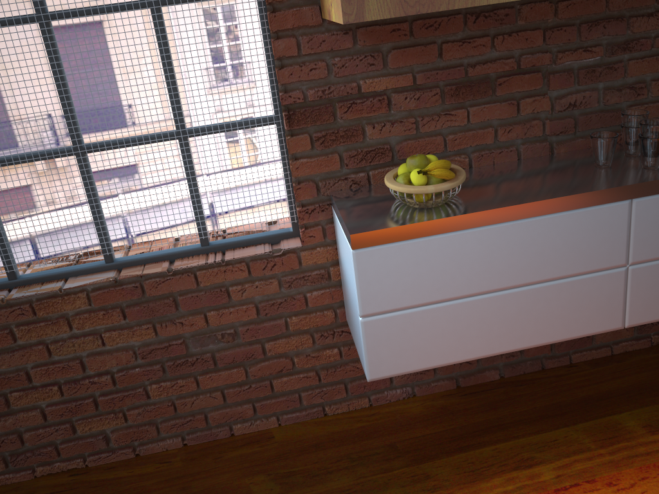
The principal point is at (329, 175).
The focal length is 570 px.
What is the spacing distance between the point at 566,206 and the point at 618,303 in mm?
396

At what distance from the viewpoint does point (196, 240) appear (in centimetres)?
200

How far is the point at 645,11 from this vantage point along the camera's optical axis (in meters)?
1.80

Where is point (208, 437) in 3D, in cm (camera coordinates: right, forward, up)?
(-43, 203, -94)

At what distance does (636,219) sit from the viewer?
1.62m

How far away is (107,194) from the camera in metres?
5.19

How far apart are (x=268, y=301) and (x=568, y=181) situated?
102 cm

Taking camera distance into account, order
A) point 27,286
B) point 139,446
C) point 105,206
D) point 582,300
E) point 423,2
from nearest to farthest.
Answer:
1. point 423,2
2. point 582,300
3. point 27,286
4. point 139,446
5. point 105,206

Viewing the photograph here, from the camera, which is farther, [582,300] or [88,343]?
[88,343]

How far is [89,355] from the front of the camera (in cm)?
187

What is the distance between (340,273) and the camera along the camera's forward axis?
6.26 ft

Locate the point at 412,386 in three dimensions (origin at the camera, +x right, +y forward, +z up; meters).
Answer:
(0.31, 2.12, -0.79)

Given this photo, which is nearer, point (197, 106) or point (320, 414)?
point (320, 414)

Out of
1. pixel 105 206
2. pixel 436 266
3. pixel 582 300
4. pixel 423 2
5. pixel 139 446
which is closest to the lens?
pixel 423 2

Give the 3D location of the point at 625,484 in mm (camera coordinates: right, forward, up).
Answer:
(873, 1671, -912)

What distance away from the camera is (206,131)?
1.75 meters

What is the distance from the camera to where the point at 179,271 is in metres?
1.83

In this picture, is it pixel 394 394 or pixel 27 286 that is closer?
pixel 27 286

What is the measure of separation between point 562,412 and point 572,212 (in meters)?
0.82

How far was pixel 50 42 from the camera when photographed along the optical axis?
1.63m

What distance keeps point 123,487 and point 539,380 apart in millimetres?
1515

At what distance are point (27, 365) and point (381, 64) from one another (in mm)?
1494

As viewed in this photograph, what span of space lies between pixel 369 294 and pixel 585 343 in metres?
1.11
